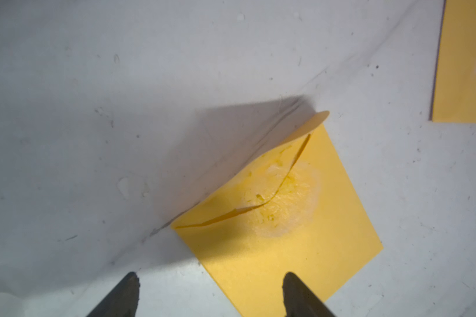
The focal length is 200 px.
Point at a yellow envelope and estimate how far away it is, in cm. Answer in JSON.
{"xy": [283, 220], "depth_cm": 12.8}
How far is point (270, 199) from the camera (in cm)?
12.4
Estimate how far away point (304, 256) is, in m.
0.134
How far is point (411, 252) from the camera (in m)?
0.154
